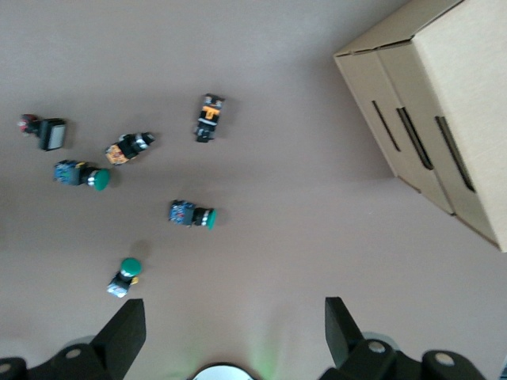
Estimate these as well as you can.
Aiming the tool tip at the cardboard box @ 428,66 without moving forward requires 0.154 meters right and 0.151 meters up.
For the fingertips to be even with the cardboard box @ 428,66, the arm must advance 0.103 meters.
